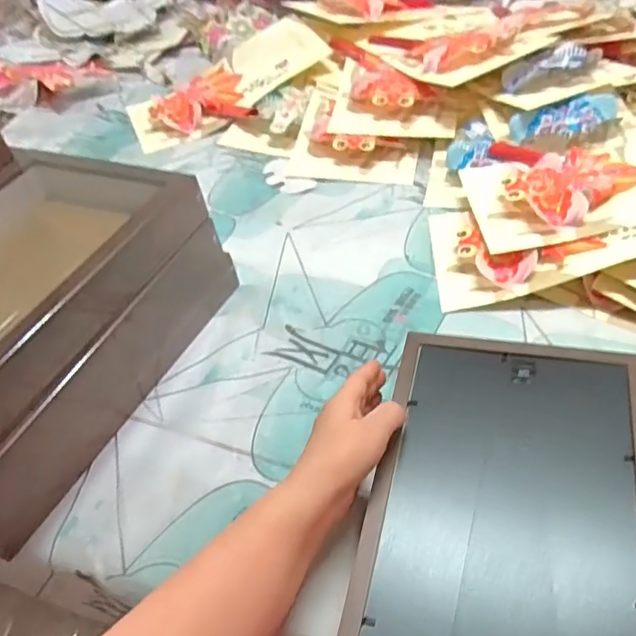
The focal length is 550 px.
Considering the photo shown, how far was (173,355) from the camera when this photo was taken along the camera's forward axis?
57.5 cm

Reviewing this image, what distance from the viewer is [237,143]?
896mm

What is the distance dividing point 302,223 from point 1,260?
1.059ft

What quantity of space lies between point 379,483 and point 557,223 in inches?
14.21

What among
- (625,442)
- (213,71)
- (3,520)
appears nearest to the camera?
(625,442)

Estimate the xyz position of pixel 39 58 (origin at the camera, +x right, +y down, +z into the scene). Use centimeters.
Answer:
(-49.2, -44.9, 114.7)

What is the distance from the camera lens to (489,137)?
74.5 centimetres

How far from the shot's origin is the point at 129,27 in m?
1.245

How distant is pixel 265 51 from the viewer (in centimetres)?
99.5

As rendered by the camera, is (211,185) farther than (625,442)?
Yes

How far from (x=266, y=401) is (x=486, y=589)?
26.7cm

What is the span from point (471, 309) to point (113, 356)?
0.347 meters

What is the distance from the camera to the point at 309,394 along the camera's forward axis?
0.514 m

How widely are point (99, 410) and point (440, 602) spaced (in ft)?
1.116

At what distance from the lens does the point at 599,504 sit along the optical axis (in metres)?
0.349

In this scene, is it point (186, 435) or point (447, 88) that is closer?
point (186, 435)

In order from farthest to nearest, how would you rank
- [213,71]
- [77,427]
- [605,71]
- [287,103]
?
[213,71], [287,103], [605,71], [77,427]

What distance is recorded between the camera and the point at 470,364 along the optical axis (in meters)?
0.457

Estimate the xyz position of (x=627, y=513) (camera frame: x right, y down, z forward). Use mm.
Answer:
(214, 135, 339)

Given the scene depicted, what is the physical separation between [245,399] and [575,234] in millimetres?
374

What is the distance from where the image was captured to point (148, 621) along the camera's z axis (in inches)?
11.23

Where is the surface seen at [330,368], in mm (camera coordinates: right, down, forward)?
(15, 53, 535)

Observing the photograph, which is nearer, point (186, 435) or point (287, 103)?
point (186, 435)
